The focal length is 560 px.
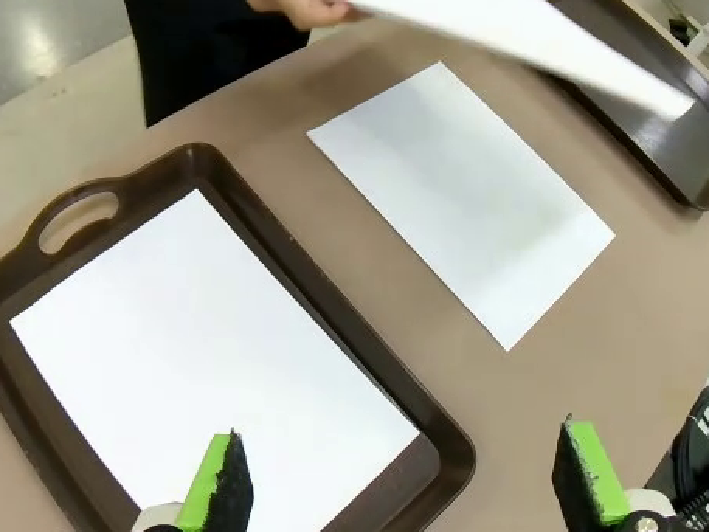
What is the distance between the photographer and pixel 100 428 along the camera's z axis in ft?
1.325

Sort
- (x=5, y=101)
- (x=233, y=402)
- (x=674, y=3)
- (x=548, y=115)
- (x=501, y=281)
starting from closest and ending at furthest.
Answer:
1. (x=233, y=402)
2. (x=501, y=281)
3. (x=548, y=115)
4. (x=5, y=101)
5. (x=674, y=3)

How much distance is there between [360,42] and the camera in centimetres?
64.4

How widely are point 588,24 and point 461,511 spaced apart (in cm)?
73.2

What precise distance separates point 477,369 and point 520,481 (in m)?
0.110

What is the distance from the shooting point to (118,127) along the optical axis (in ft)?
4.884

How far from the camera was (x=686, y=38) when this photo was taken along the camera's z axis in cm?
239.3

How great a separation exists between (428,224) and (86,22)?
1.680 m

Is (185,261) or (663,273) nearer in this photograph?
(185,261)

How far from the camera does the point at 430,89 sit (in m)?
0.632

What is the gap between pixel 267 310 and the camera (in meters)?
0.474

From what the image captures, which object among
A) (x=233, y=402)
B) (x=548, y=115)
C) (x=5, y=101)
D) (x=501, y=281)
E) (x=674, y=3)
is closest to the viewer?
(x=233, y=402)

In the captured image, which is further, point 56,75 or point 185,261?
point 56,75

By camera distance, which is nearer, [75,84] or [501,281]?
[501,281]

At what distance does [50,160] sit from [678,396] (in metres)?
1.561

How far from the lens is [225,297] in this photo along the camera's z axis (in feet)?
1.548

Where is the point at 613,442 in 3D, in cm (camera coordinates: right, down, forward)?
(25.2, 17.3, 48.7)

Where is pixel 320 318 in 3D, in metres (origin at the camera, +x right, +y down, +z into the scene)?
(-0.030, 0.045, 0.480)

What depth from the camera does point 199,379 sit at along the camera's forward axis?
0.438 meters

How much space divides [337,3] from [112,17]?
5.383 feet

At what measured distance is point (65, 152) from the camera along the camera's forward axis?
1424 mm

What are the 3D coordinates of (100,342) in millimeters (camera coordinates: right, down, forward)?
(-214, 61, 433)

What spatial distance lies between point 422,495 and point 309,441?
0.342ft
